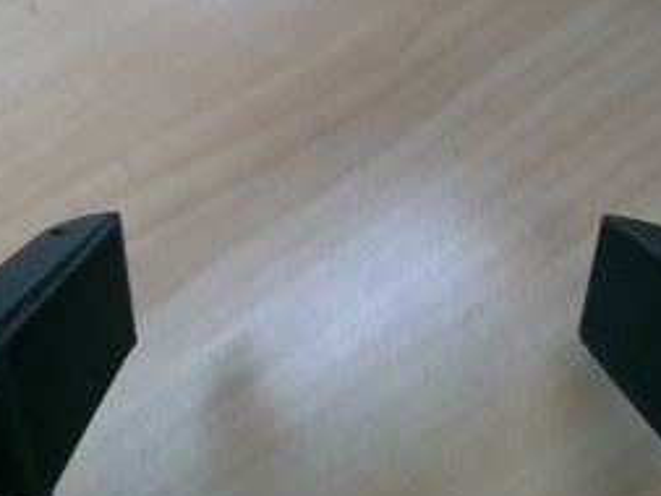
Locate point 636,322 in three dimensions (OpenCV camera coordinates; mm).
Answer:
(48, 12, 88)

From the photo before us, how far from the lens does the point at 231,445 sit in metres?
0.118

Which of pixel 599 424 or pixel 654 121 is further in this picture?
pixel 654 121

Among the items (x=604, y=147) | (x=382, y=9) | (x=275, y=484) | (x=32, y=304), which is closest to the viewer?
(x=32, y=304)

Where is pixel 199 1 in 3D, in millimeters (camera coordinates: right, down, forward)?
(-39, -73, 169)

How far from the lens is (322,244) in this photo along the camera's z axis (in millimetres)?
133

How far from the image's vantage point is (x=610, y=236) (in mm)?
94

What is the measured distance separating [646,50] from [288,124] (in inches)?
3.65

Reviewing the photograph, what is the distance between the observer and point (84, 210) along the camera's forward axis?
145 mm

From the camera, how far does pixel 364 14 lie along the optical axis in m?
0.160

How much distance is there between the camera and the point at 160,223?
5.55 inches

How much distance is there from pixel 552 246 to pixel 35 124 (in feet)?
0.460

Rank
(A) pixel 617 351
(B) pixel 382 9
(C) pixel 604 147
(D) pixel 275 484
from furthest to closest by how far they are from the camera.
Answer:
(B) pixel 382 9, (C) pixel 604 147, (D) pixel 275 484, (A) pixel 617 351

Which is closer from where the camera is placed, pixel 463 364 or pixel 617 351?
pixel 617 351

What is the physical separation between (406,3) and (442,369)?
10.2 cm

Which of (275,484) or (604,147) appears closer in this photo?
(275,484)

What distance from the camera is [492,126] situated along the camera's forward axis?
14.1 centimetres

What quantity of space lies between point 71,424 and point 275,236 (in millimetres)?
67

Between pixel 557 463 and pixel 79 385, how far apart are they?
88 millimetres

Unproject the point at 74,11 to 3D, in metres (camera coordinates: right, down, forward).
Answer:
(-0.079, -0.073, 0.174)

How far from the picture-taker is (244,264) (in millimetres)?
134

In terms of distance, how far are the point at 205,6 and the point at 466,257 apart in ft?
0.353

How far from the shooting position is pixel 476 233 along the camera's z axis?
0.130 m
